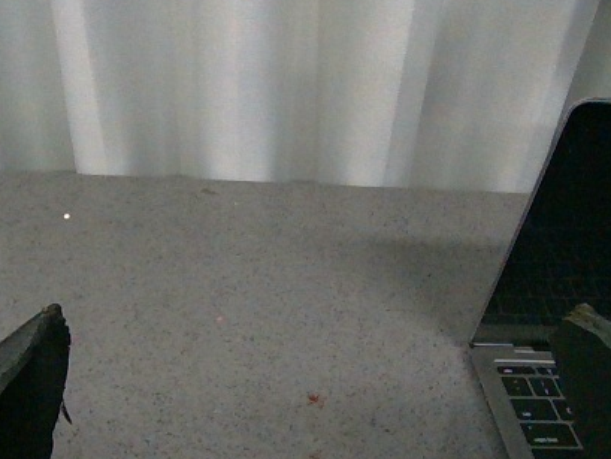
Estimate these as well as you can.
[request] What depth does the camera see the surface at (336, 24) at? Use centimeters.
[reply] ~57.2 centimeters
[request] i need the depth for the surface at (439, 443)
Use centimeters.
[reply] ~38.8 centimeters
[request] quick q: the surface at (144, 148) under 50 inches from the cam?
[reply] yes
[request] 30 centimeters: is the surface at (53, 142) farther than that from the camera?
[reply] yes
